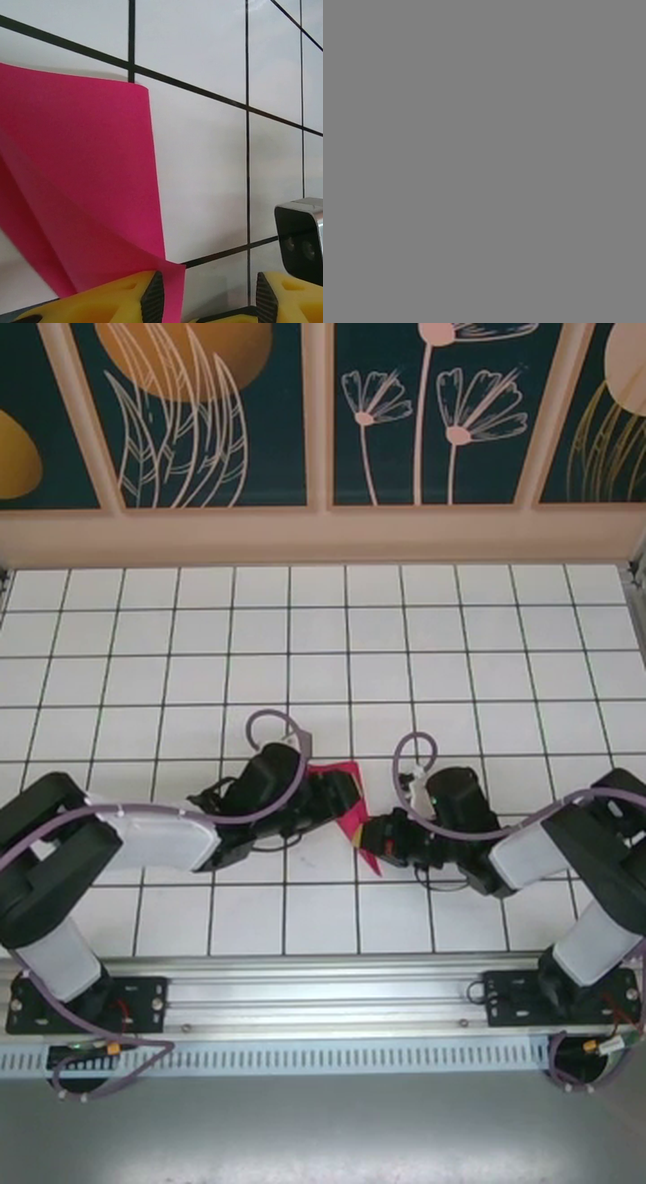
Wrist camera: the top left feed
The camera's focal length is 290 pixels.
To be in line with the paper at column 68, row 191, the fingertips should slide fifty-four millimetres left.
By my estimate, the paper at column 68, row 191 is one hundred ten millimetres from the camera.
For the fingers to point right at the paper at column 68, row 191, the wrist-cam view says move up.
